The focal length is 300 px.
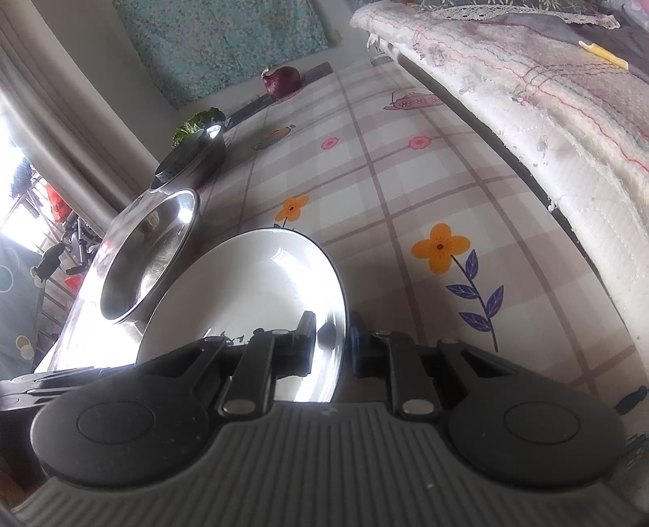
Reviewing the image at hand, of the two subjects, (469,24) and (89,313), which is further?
(89,313)

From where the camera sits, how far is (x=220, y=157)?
449 millimetres

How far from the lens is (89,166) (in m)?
1.309

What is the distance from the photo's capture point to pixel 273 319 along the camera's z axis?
183 millimetres

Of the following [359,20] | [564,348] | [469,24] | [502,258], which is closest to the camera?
[564,348]

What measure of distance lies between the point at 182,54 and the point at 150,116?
19.85 inches

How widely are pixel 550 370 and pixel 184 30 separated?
2.353 metres

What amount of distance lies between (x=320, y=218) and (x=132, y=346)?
0.250 meters

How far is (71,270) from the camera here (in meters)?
1.419

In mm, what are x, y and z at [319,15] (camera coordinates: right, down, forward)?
(-60, -1530, 1582)

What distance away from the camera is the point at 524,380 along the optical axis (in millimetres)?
57

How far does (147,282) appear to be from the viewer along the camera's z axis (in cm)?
33.4

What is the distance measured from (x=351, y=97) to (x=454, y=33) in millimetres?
170

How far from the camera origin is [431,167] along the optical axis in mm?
225

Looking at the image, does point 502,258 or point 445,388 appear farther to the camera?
point 502,258

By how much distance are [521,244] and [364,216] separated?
0.379ft

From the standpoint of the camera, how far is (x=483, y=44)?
0.733 ft

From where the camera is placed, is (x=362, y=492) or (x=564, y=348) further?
(x=564, y=348)

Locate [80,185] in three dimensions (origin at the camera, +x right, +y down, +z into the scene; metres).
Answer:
(-1.416, -0.350, 1.283)

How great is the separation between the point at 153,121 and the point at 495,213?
215.3 centimetres

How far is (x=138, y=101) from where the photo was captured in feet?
5.124

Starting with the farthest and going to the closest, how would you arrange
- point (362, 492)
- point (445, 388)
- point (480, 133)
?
point (480, 133), point (445, 388), point (362, 492)

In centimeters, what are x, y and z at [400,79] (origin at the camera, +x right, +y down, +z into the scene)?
(10.1, -23.5, 37.3)
